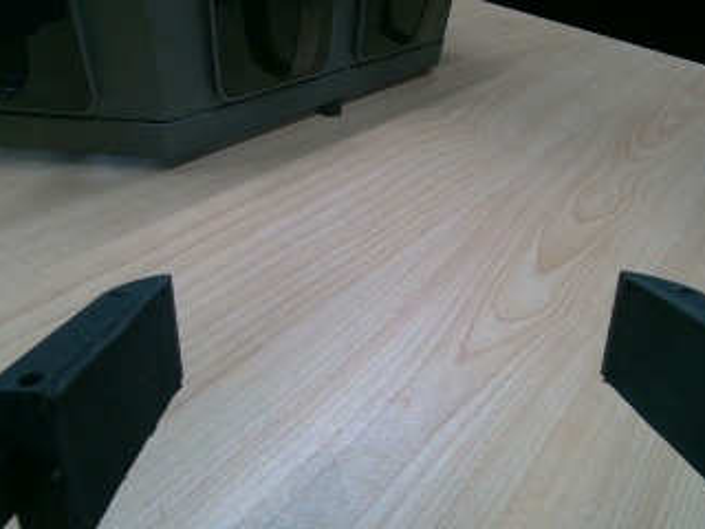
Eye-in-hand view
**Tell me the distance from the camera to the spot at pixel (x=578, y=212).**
26.7 centimetres

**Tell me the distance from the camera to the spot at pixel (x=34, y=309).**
17.7 centimetres

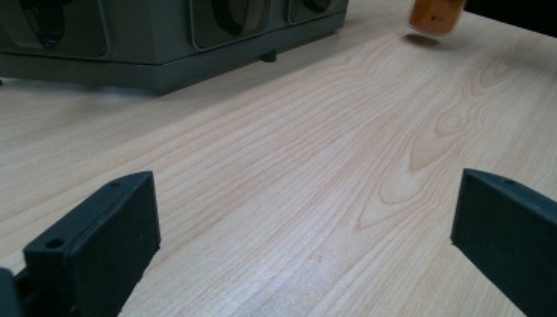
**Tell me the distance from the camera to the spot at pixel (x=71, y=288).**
5.7 centimetres

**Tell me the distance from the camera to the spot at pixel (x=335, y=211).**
19.0 centimetres

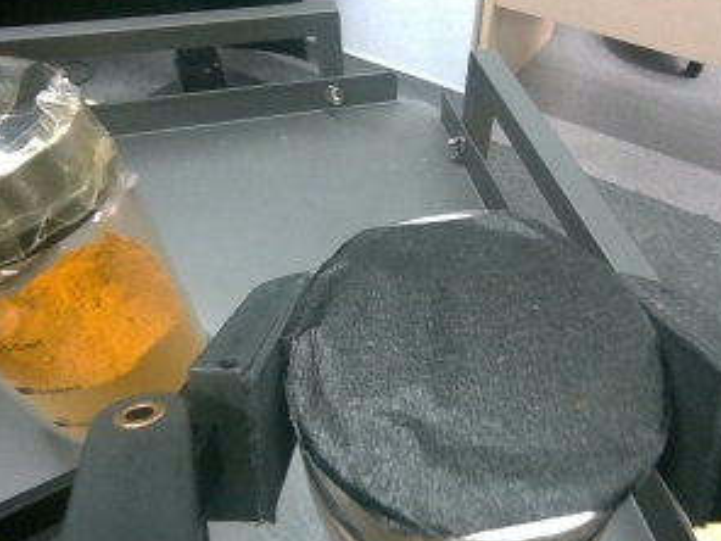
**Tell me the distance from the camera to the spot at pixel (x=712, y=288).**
119.7 centimetres

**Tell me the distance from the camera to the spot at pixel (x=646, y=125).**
162.3 centimetres

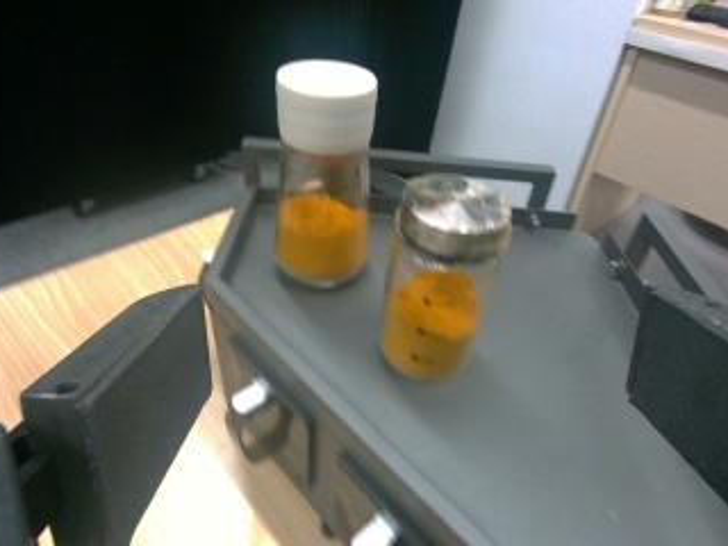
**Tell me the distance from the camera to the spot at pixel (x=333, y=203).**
30.7 centimetres

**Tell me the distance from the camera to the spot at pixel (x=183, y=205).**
171.0 centimetres

